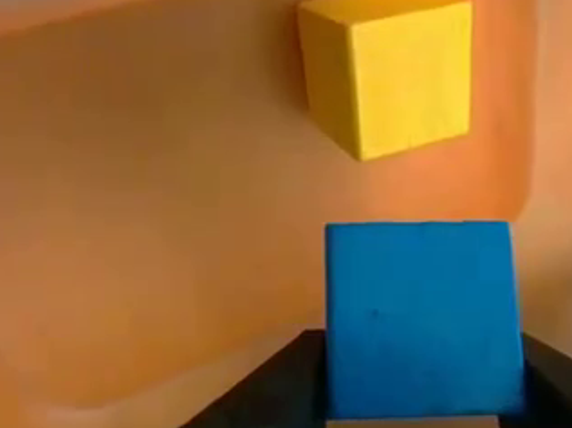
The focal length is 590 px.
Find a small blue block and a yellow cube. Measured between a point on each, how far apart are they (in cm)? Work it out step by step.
Small blue block: pixel (426, 360), depth ≈ 8.7 cm
Yellow cube: pixel (387, 35), depth ≈ 11.7 cm
Gap in the image plane ≈ 6.0 cm
Depth gap = 11.7 − 8.7 = 3.0 cm
Distance = √(gap in the image plane² + depth gap²) = √(6.0² + 3.0²) = 6.7 cm
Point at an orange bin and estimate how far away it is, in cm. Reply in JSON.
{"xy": [73, 183], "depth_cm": 13.6}
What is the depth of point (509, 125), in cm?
18.4
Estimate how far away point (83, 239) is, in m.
0.143
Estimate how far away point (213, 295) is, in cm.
16.8
